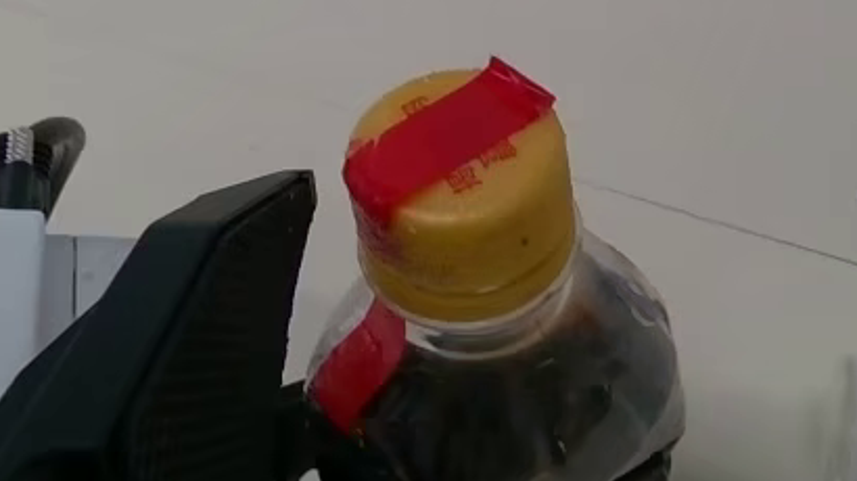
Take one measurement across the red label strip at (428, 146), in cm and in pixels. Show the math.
Physical span ≈ 2.6 cm
Edge pixels: (354, 198), (528, 77)
Apparent span = √((528 - 354)² + (198 - 77)²) = 212 px
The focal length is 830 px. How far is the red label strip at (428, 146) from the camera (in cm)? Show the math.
Depth = focal length × physical span / apparent span = 830 × 2.6 / 212 = 10.2 cm
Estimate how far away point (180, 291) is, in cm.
6.8
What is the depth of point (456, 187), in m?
0.092
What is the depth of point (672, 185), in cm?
31.3
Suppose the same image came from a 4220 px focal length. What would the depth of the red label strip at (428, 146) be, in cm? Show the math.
Depth = focal length × physical span / apparent span = 4220 × 2.6 / 212 = 51.8 cm
